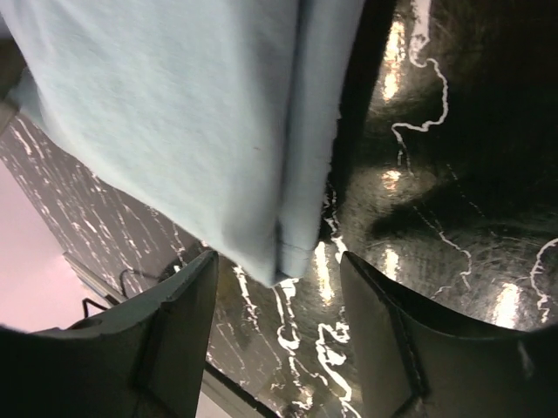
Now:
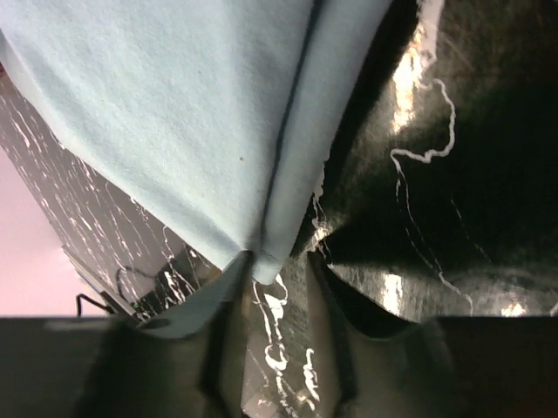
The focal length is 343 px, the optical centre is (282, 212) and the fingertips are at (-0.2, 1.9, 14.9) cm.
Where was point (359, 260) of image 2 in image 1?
[367, 230]
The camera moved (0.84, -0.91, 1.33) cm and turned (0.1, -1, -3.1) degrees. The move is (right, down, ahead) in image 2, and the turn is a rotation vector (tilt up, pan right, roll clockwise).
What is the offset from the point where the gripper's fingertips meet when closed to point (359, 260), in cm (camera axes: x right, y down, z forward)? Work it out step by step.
Match in image 1: (367, 230)
Lens distortion: small
Without the rotation = (367, 230) rotated by (-0.1, 1, 3.1) degrees = (372, 235)
Disparity in y = 235 - 260 = -25 px
Pixels from centre = 235 - 212 = 23 px
Depth = (focal length * move down - pixels from centre * move ahead) / disparity = (343 * (-0.91) - 23 * 1.33) / (-25) = (-312.13 - 30.59) / (-25) = -342.72 / (-25) = 13.7 cm
Right of the camera = (x - centre x) * depth / focal length = (359 - 282) * 13.7 / 343 = 3.1 cm
Down from the camera = (y - centre y) * depth / focal length = (260 - 212) * 13.7 / 343 = 1.9 cm
From the fingertips = (right, down, depth) - fingertips = (3.1, 1.9, 13.7) - (-0.2, 1.9, 14.9) = (3.3, 0.0, -1.2) cm
Between the fingers? maybe
